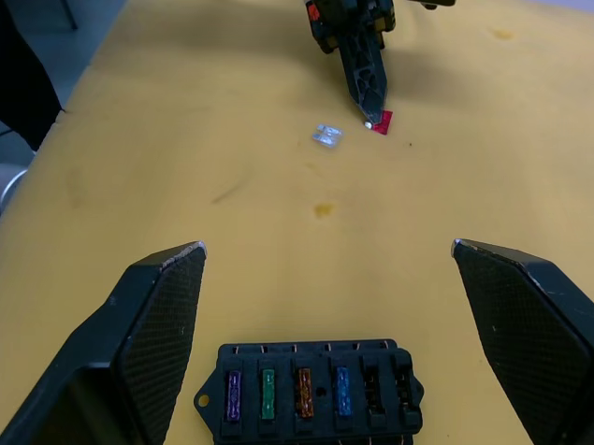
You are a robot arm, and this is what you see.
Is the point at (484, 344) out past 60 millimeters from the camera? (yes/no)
Yes

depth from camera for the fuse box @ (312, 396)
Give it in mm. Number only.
157

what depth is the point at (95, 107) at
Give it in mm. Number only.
246

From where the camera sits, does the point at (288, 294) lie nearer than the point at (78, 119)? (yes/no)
Yes

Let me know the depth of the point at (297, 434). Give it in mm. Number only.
150

